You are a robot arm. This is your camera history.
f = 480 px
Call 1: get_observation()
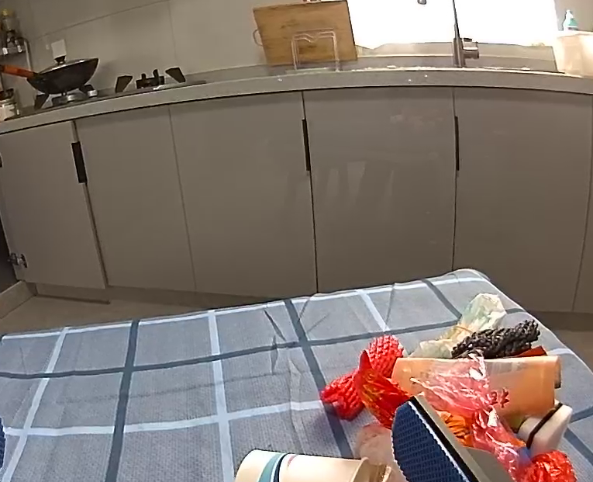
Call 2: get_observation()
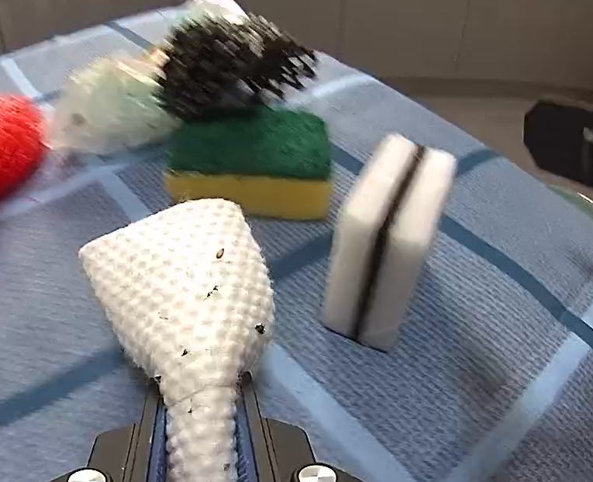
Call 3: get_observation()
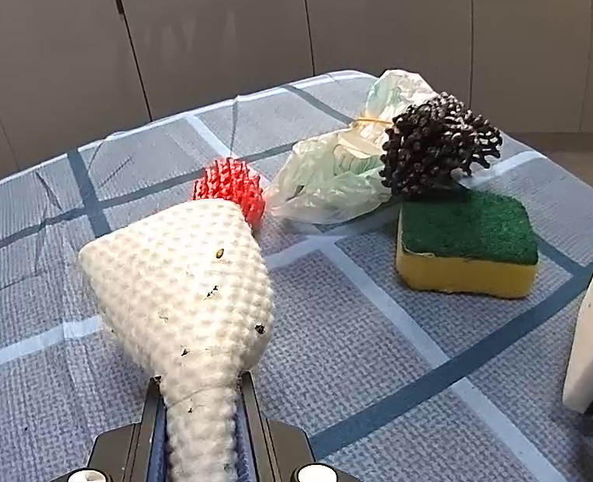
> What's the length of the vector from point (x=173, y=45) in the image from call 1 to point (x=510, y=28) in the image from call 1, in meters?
1.38 m.
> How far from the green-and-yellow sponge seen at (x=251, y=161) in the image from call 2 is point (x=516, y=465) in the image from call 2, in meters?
0.15 m.
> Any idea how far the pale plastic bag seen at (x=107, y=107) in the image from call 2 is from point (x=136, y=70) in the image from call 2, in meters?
0.03 m.
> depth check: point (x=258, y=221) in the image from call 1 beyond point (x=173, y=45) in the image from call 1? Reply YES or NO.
NO.
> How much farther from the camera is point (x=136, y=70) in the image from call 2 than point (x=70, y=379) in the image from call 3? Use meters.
0.04 m.
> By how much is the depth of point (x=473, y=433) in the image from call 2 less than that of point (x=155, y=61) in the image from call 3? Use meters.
0.93 m.
